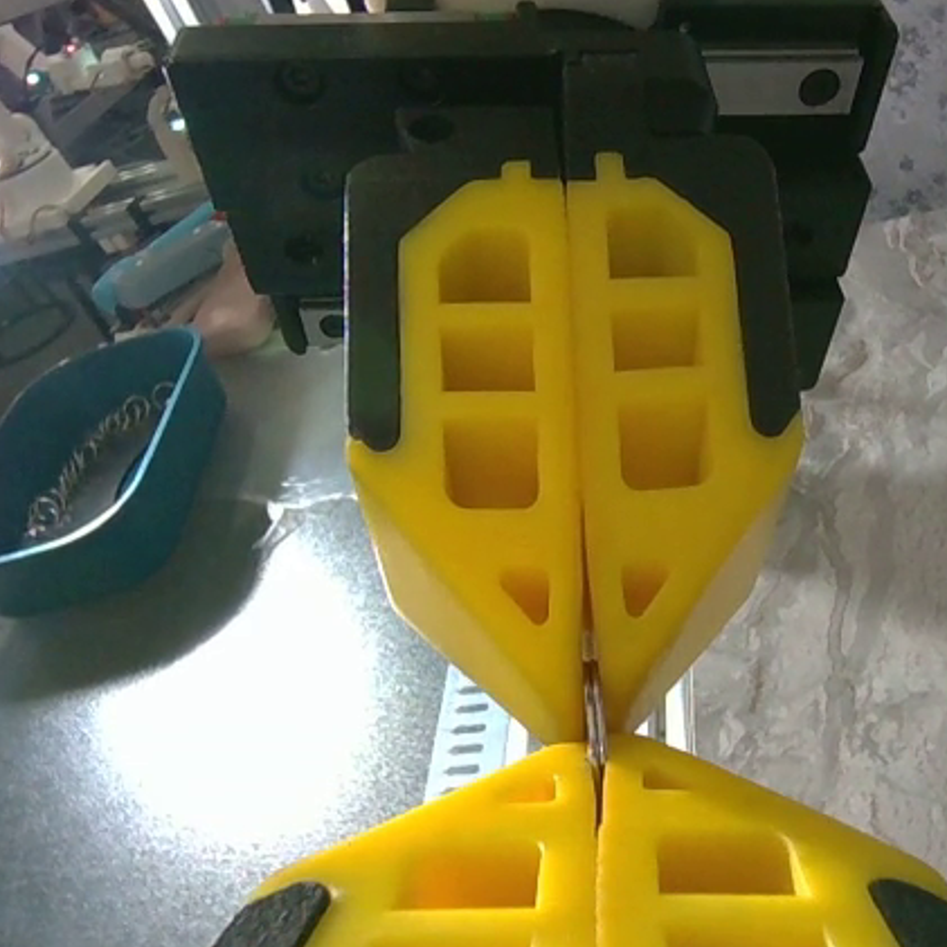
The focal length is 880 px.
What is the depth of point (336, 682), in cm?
48.5
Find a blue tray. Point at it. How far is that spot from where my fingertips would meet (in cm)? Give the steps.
Where the fingertips would meet: at (597, 787), depth ≈ 9.3 cm
Blue tray: at (16, 576), depth ≈ 55.3 cm
Forward = object depth - fingertip depth = 55.3 - 9.3 = 46.0 cm
Right of the fingertips ≈ -36.4 cm
Down from the fingertips ≈ 4.2 cm
Total distance = sqrt(forward^2 + right^2 + down^2) = sqrt(46.0^2 + (-36.4)^2 + 4.2^2) = 58.8 cm
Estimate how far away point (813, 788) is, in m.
0.371
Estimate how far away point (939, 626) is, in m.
0.410
